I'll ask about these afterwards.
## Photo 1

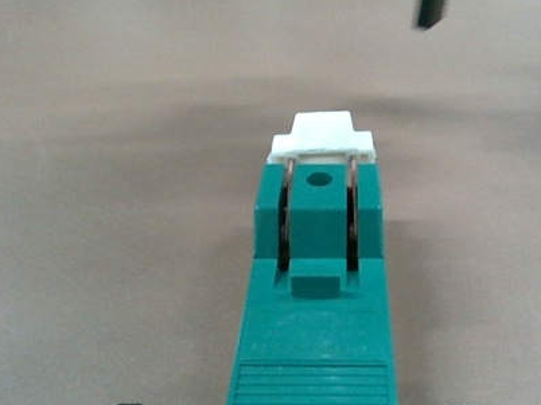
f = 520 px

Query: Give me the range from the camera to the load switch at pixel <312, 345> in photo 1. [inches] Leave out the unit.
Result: 5.5
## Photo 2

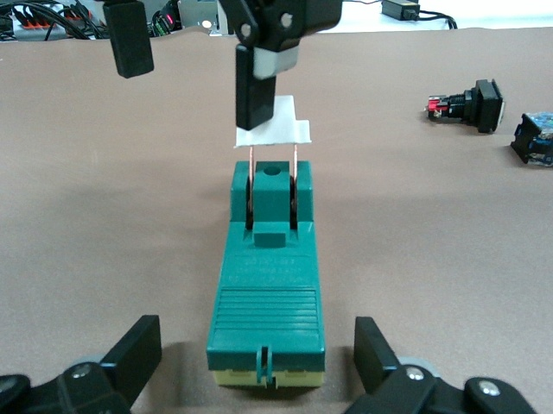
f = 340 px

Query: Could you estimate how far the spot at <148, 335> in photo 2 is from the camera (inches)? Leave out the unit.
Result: 5.4
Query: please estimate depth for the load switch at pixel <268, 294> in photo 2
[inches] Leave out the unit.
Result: 5.4
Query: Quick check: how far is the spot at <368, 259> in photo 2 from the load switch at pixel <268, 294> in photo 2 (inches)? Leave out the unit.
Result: 3.1
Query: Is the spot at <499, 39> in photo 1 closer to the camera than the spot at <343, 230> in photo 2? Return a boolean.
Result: False
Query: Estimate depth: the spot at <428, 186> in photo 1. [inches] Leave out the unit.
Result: 10.0
